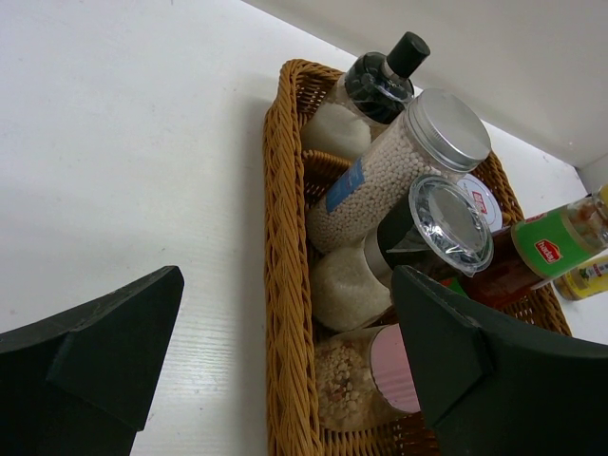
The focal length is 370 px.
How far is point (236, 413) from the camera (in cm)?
24.0
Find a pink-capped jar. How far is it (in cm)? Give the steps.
Position in the image: (366, 389)
Edges: (349, 331), (373, 426)
Size in pixels = √((373 - 349)² + (426 - 331)²) = 98 px
Actual size ≈ 5.9 cm
Distance from the camera = focal length × actual size / size in pixels = 370 × 5.9 / 98 = 22.3 cm
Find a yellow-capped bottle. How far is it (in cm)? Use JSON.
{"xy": [585, 280], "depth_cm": 47.2}
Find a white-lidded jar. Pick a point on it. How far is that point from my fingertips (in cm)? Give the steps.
Where the fingertips would meet: pixel (285, 274), depth ≈ 14.9 cm
White-lidded jar: pixel (438, 137), depth ≈ 21.1 cm
Ahead = object depth - fingertip depth = 21.1 - 14.9 = 6.2 cm
Right of the fingertips ≈ 8.6 cm
Down from the fingertips ≈ -7.2 cm
Straight-line distance = √(ahead² + right² + down²) = √(6.2² + 8.6² + (-7.2)²) = 12.8 cm
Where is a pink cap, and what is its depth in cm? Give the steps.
Position in the image: (391, 372)
Edges: (381, 331), (401, 411)
Size in pixels = √((401 - 381)² + (411 - 331)²) = 82 px
Actual size ≈ 4.3 cm
Distance from the camera = focal length × actual size / size in pixels = 370 × 4.3 / 82 = 19.4 cm
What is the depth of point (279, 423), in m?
0.228
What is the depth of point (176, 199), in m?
0.293
